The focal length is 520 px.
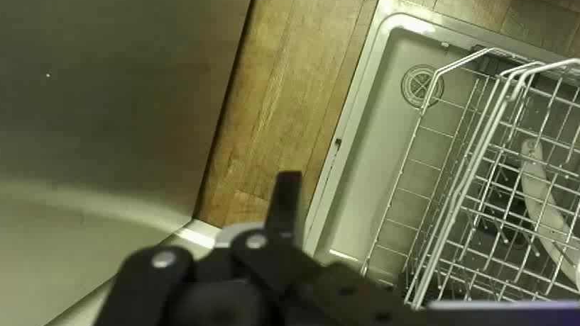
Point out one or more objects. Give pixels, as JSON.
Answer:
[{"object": "rack", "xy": [460, 192]}]

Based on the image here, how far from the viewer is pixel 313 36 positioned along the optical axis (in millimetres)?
1173

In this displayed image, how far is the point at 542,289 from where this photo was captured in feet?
2.26

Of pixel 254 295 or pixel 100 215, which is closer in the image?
pixel 254 295

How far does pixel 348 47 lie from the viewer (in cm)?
115.9

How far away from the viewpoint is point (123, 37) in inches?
28.50

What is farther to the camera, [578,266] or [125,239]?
[125,239]

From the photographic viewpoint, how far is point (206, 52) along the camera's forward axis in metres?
1.01

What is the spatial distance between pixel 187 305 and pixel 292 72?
3.670ft

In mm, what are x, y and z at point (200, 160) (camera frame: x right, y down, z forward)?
(-199, -7, 1211)

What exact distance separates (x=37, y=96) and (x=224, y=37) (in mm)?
521

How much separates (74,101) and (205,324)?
61.6 cm

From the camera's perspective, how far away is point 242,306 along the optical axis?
11.8 centimetres

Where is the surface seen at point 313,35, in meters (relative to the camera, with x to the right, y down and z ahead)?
(0.054, -0.291, 1.172)

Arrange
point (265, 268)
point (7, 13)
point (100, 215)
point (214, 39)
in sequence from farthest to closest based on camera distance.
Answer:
point (214, 39)
point (100, 215)
point (7, 13)
point (265, 268)

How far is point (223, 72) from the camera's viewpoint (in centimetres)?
114.9

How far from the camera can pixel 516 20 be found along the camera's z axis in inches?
41.43

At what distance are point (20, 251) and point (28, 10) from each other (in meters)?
0.30
